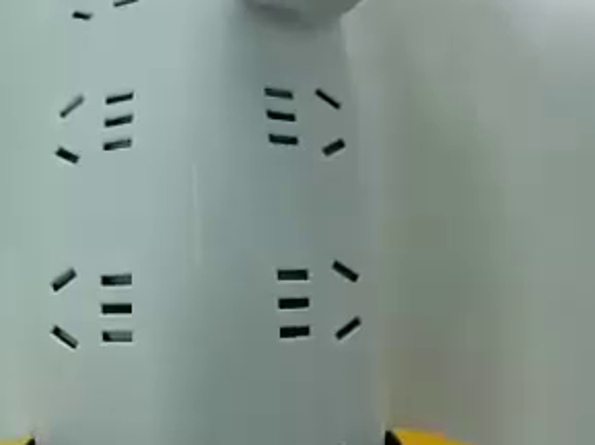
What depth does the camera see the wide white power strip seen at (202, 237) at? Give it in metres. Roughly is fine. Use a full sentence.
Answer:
The camera sees the wide white power strip seen at (202, 237) at a depth of 0.09 m.
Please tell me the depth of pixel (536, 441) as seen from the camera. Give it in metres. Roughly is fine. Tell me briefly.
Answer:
Pixel (536, 441) lies at roughly 0.14 m from the camera.
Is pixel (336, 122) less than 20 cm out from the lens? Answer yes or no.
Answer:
yes
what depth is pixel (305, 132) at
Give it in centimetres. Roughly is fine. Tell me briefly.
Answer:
Pixel (305, 132) sits 10 cm from the camera.
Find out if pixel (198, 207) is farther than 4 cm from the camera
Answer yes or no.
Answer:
yes
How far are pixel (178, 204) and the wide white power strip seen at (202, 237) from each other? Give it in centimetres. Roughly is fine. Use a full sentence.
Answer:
The direct distance between pixel (178, 204) and the wide white power strip seen at (202, 237) works out to 1 cm.
